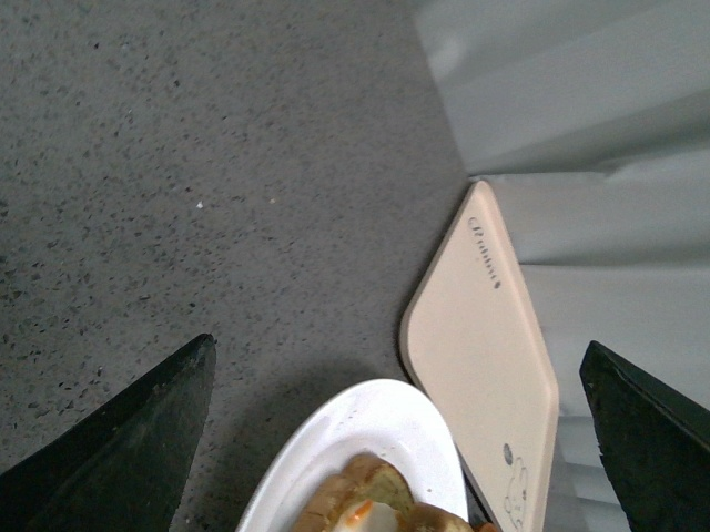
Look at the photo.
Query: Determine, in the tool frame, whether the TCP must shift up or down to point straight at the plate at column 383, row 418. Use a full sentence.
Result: To aim directly at the plate at column 383, row 418, the end effector must shift, in its own frame, down.
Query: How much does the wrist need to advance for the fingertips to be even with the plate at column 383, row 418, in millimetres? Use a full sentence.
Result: The axial distance from the jaws to the plate at column 383, row 418 is 109 mm.
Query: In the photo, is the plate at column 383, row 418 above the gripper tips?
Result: No.
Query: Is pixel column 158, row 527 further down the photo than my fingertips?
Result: Yes.
